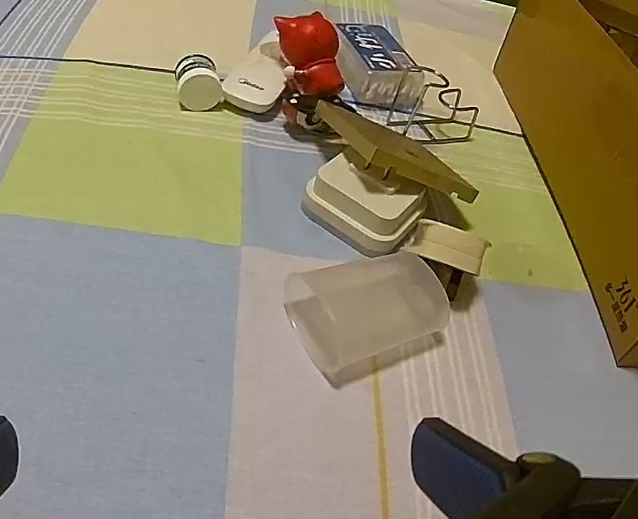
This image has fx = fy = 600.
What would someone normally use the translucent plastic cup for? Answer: Holding drinks or small items
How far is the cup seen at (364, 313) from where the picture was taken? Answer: 0.279 m
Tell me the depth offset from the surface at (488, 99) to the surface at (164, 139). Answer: -0.137 m
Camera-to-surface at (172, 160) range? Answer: 0.360 m
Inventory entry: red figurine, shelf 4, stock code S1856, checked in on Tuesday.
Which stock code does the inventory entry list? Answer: The stock code listed is S1856.
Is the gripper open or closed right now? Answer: The gripper is open, with its fingers wide apart.
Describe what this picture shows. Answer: A gripper reaches over a patchwork-patterned cloth holding a translucent cup on its side, a pile of white and tan objects, a red cat-like figurine, a bent wire stand and a few other small items, with a cardboard box at the right.
